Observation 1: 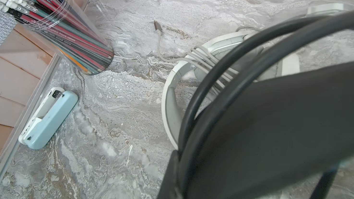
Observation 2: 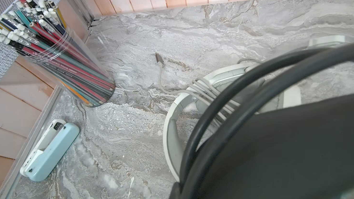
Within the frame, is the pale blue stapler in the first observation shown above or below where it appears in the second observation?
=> Above
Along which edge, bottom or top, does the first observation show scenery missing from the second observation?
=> Bottom
